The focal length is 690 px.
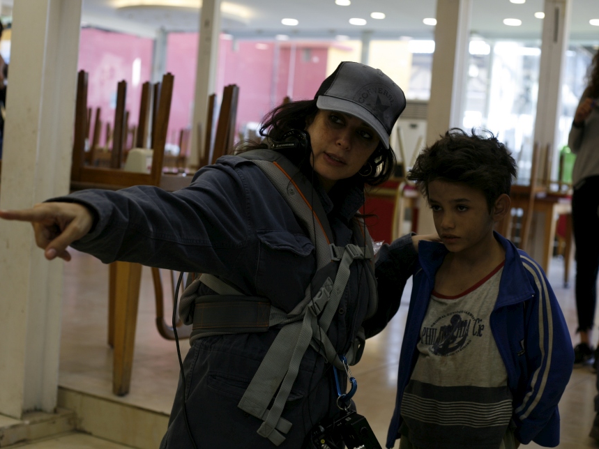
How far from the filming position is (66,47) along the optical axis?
6.79 feet

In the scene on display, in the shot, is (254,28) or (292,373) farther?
(254,28)

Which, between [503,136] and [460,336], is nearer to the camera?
[460,336]

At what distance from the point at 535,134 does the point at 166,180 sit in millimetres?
5129

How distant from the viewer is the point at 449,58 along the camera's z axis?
4.70 meters

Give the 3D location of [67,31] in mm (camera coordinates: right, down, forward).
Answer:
(-696, -580, 2069)

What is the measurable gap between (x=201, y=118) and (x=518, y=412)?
20.6 feet

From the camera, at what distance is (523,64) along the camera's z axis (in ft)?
33.9

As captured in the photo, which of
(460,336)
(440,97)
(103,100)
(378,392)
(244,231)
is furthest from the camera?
(103,100)

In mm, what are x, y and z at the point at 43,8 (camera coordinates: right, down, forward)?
(-731, -617, 1971)

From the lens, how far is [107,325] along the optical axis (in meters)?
3.09

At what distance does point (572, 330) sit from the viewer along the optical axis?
377cm

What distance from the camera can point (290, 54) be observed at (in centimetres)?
1273

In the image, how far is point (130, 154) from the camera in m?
2.58

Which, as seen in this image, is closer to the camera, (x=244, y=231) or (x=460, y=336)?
(x=244, y=231)

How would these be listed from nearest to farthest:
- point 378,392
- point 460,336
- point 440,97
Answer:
point 460,336, point 378,392, point 440,97

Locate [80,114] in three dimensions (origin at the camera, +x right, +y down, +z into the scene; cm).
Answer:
(-83, -42, 263)

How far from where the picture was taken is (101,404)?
2.21 meters

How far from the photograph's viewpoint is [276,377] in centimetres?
108

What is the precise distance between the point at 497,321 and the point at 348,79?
0.53 metres

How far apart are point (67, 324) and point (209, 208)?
238cm

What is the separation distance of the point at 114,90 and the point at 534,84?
8.16m

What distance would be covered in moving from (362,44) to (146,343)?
30.7 feet
